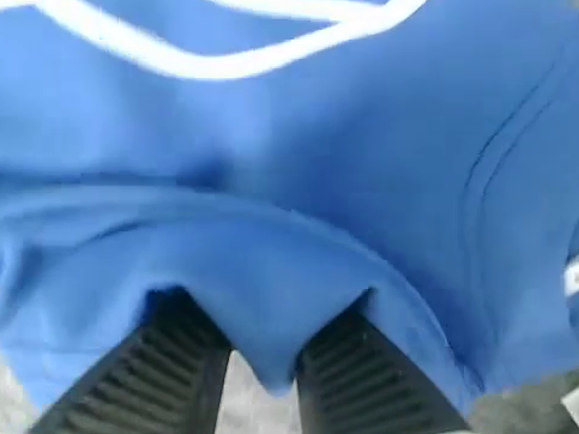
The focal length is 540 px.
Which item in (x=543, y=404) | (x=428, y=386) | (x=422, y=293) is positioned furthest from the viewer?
(x=543, y=404)

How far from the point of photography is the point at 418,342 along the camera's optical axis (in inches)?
5.17

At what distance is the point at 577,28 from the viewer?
116 millimetres

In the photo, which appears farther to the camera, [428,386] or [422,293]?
[422,293]

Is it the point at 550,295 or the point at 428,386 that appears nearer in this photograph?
the point at 428,386

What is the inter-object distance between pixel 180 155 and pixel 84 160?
0.074 feet

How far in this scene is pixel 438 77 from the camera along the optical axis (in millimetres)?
117

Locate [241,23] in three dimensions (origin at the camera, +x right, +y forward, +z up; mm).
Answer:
(-10, 116, 42)

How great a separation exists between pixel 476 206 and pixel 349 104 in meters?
0.039

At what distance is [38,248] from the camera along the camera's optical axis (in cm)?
13.2

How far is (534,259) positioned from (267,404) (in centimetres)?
11.1

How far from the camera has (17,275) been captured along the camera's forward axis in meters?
0.133

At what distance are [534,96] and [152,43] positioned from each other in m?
0.085

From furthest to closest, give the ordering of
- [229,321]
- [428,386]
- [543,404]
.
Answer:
[543,404]
[229,321]
[428,386]

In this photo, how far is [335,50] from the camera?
0.116 meters

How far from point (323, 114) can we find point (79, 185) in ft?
0.195

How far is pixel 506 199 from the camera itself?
126mm

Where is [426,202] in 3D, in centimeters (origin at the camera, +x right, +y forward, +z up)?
(3.3, 12.8, 0.4)

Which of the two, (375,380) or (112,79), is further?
(112,79)

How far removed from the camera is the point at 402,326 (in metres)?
0.129

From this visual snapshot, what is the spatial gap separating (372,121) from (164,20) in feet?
0.167

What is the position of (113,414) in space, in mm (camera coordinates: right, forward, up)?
(-27, 85, -30)

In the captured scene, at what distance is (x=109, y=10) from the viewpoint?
4.62 inches
